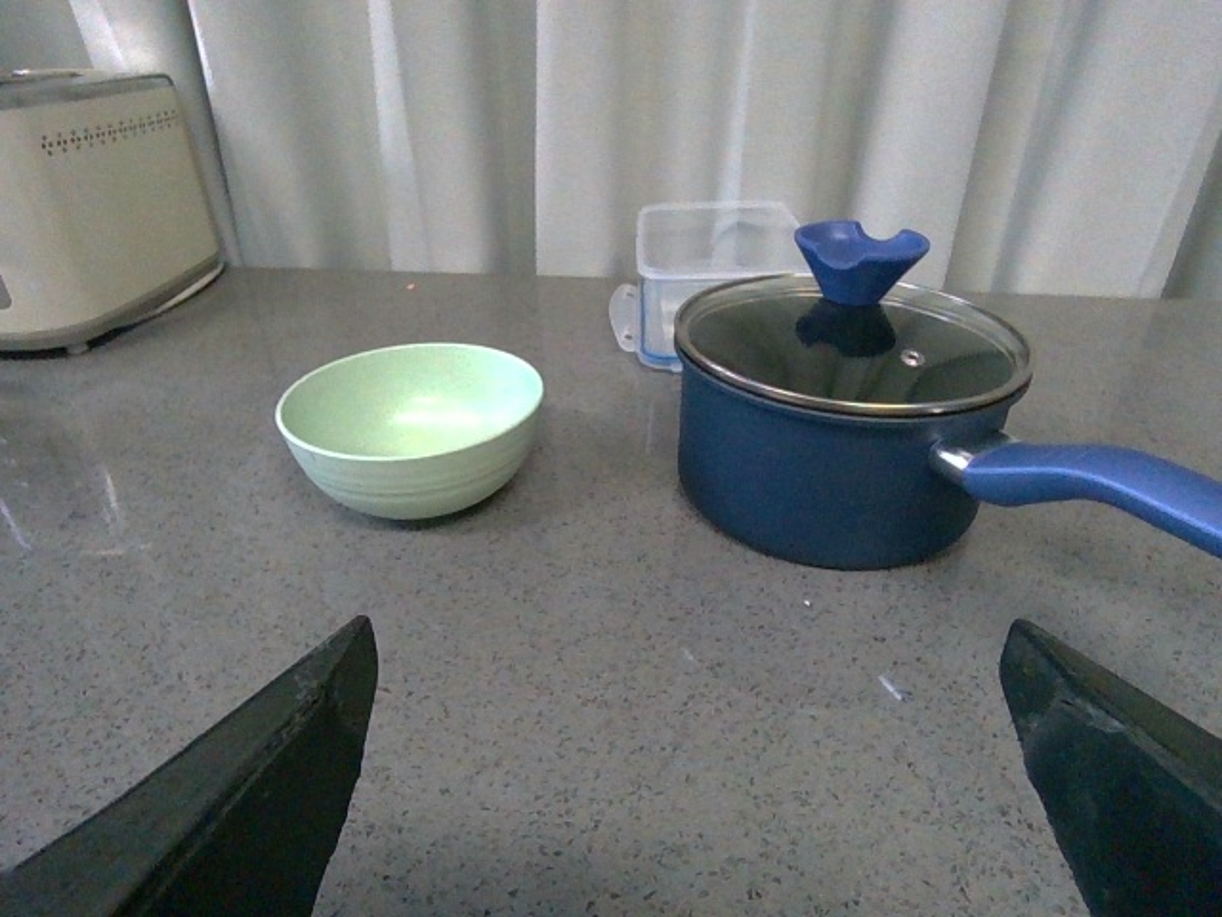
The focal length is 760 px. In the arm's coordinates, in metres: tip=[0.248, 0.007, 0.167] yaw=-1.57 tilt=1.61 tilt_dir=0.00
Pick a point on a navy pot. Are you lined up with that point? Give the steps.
Navy pot: at (841, 449)
Going straight down, the gripper lands: below the image
Offset right in the image ≈ 0.086 m
Offset up in the image ≈ 0.210 m
Image right, in the arm's axes = (cos(yaw), sin(yaw)) = (cos(-1.57), sin(-1.57)) = (0.001, -1.000)
Image up, in the arm's axes = (-sin(yaw), cos(yaw)) = (1.000, 0.001)
Move = offset right × image right + offset up × image up = 0.086 × (0.001, -1.000) + 0.210 × (1.000, 0.001) = (0.210, -0.086) m
Target = tip + move = (0.248, 0.007) + (0.210, -0.086) = (0.458, -0.079) m
Length of the move = √(0.210² + (-0.086)²) = 0.227 m
Lined up (within 0.02 m)? 0.227 ≥ 0.02, so no
